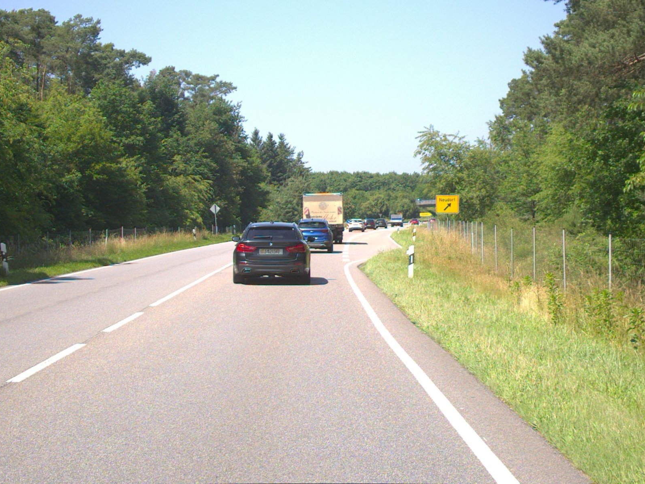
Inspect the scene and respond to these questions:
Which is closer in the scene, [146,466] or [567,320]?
[146,466]

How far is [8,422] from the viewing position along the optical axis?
33.9ft

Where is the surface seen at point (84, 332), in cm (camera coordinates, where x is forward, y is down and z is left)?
(1856, 120, 320)

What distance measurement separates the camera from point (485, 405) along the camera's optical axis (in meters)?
11.5

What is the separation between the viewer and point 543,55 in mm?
33968

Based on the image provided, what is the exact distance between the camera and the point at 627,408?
10.8 m

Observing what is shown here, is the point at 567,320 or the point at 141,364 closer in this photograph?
the point at 141,364

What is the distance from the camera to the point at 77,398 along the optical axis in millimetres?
11706

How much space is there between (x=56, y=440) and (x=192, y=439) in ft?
3.07

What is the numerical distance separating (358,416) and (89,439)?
225 cm

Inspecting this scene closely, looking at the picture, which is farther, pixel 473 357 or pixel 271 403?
pixel 473 357

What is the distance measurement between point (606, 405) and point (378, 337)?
26.2 feet

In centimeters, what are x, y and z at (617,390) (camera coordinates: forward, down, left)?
(1165, 124, -248)

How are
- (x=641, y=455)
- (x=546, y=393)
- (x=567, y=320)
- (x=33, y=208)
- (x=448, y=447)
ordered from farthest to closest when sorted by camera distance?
(x=33, y=208), (x=567, y=320), (x=546, y=393), (x=448, y=447), (x=641, y=455)

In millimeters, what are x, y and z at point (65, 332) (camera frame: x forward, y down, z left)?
(18597, 1210, 3468)

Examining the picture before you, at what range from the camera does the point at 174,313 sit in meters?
22.5

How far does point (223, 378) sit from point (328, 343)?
404cm

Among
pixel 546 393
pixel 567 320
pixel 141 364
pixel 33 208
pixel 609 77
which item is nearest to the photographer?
pixel 546 393

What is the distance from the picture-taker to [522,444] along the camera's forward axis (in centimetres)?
960

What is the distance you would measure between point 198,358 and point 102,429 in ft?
16.9

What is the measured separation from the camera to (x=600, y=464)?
8.37 metres

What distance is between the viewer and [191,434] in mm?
9929

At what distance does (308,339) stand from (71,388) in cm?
585
